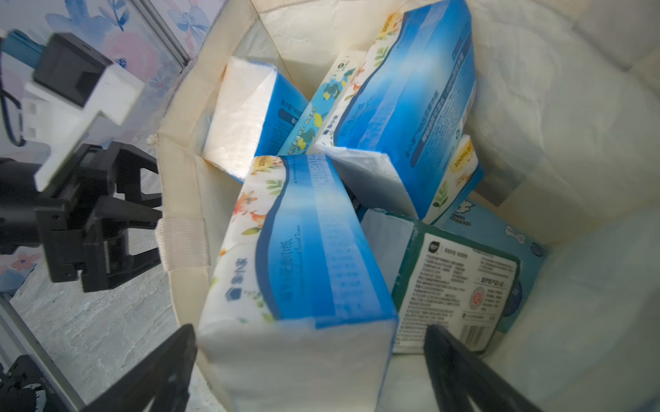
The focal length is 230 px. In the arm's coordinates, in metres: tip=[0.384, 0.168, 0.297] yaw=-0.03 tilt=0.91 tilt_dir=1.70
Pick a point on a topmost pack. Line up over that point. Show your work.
Topmost pack: pixel (296, 250)
Spot straight below the gripper: (316, 337)
Offset right in the picture ≈ -0.007 m
Offset up in the picture ≈ 0.031 m
Picture right, in the arm's axes = (cos(yaw), sin(yaw)) = (cos(-0.03), sin(-0.03)) = (1.000, -0.030)
Picture up, in the arm's axes = (-sin(yaw), cos(yaw)) = (0.030, 1.000)
Move = offset right × picture right + offset up × picture up = -0.007 × (1.000, -0.030) + 0.031 × (0.030, 1.000) = (-0.006, 0.031) m
New position = tip + move = (0.384, 0.168) + (-0.006, 0.031) = (0.378, 0.199) m
Length of the move = √((-0.006)² + 0.031²) = 0.032 m
Already lined up (within 0.02 m)? 0.032 ≥ 0.02, so no
